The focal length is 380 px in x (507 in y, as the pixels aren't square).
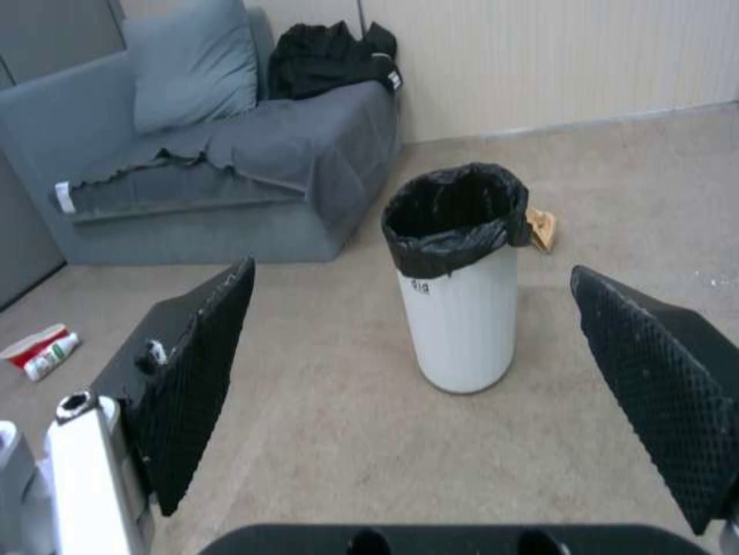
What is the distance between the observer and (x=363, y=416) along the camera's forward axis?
2.354 feet

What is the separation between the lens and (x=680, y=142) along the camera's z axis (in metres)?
1.142

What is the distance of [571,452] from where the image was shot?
22.62 inches

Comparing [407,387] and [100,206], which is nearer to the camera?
[407,387]

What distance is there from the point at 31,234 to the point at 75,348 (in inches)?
30.12

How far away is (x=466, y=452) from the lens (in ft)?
2.029

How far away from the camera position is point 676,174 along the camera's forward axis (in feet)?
3.376

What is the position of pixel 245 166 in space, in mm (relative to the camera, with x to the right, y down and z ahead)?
(-366, -252, 1096)

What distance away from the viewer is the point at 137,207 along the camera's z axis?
51.94 inches

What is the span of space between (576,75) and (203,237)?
1.405 meters

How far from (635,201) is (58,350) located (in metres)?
1.682

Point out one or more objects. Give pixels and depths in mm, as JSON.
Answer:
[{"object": "green-labelled bottle", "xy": [51, 355], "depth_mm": 1121}]

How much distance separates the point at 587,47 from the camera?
1.322 metres

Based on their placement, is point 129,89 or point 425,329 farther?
point 129,89

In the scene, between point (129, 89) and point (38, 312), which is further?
point (129, 89)

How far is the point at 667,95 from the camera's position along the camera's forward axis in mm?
1297

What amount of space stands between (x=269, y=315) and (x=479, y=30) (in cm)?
111.1

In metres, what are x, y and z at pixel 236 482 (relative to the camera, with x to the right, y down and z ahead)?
(-0.244, 0.273, 0.682)
